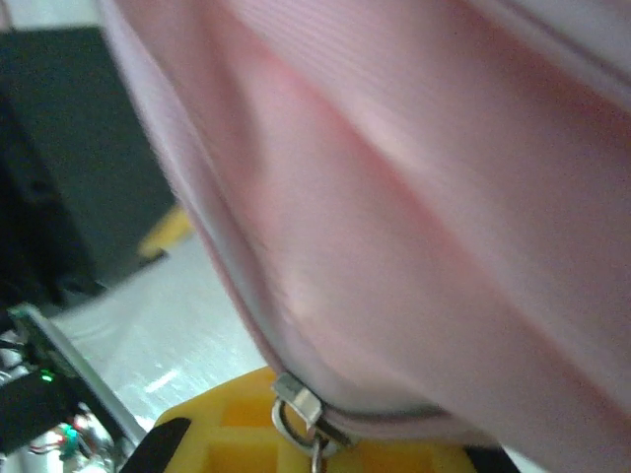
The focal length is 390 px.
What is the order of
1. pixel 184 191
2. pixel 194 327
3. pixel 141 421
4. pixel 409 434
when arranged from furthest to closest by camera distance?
pixel 141 421
pixel 194 327
pixel 184 191
pixel 409 434

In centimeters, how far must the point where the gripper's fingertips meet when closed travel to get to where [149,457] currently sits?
4.7

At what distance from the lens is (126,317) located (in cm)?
26.7

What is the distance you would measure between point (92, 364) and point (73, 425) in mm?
97

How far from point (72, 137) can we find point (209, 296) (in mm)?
125

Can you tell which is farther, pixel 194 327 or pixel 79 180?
pixel 194 327

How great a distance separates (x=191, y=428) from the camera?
0.06m

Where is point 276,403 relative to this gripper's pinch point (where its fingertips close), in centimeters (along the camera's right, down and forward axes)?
(-0.8, -0.3, -2.3)

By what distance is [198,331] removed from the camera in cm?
21.4

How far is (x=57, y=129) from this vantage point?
8.5 centimetres

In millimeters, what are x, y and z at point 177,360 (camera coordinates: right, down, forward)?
(-84, 77, 239)

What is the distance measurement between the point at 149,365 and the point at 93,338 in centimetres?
8.7

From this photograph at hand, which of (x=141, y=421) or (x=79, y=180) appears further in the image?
(x=141, y=421)

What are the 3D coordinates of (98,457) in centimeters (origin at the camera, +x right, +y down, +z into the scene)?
(-20.9, 21.4, 37.1)

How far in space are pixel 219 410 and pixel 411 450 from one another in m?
0.03

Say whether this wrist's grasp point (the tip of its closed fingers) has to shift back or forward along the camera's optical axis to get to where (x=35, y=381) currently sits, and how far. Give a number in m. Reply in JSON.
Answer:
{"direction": "forward", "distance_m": 0.272}

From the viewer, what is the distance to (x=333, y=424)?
0.06 m

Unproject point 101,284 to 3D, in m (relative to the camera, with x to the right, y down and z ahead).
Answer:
(-0.053, 0.012, 0.095)

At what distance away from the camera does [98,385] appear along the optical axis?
0.34m

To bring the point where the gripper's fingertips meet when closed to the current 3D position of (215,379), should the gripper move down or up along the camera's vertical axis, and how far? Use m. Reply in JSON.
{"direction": "down", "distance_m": 0.047}

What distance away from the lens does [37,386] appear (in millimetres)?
364

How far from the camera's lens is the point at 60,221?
0.296ft

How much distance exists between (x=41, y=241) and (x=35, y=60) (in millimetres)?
42

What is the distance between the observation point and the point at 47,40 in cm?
8.1

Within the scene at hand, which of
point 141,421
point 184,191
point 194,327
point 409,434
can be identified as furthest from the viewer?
point 141,421

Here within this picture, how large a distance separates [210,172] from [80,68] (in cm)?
3.8

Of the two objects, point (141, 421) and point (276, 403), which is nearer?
point (276, 403)
